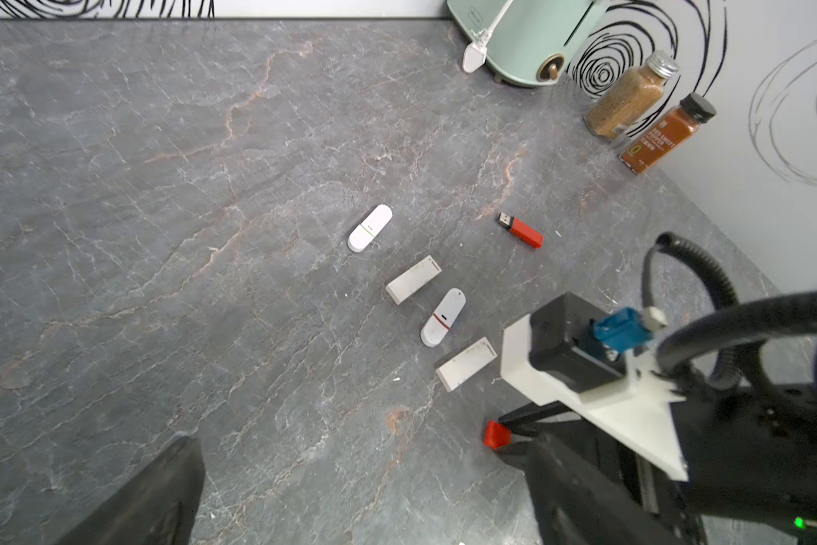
Operator: If the gripper needs to reach the red usb drive, does it go left or right from the camera's viewpoint?
Robot: Right.
Operator: Would a line sliding down from the top of the photo reach the small red plastic cap at pixel (498, 435) before the red usb drive?
Robot: No.
Operator: If the picture were mirrored top-to-bottom, would the red usb drive then sit nearer the bottom edge than the small red plastic cap at pixel (498, 435)?
Robot: Yes.
